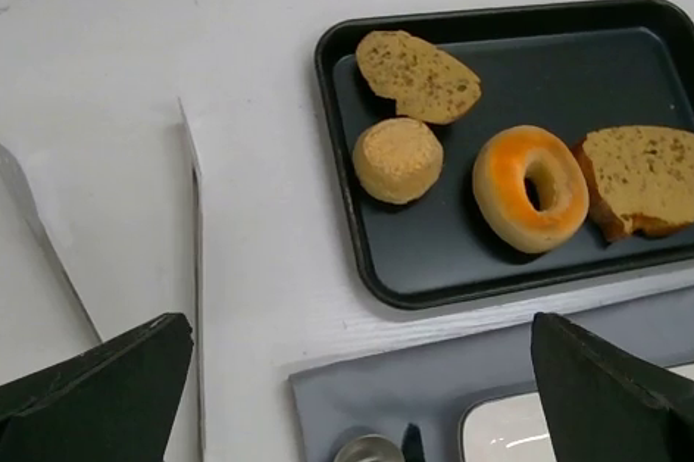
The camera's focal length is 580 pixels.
Operator: Does the bread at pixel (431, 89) lie more than 70 cm away from the gripper's fingertips in a direct line?
Robot: No.
Operator: Which horizontal direction, as seen in the wrist camera image, should the round tan bun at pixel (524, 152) be moved so it's aligned with the gripper?
Robot: left
Operator: Would moving the gripper ahead by 10 cm carry its fingertips past the round tan bun?
Robot: No.
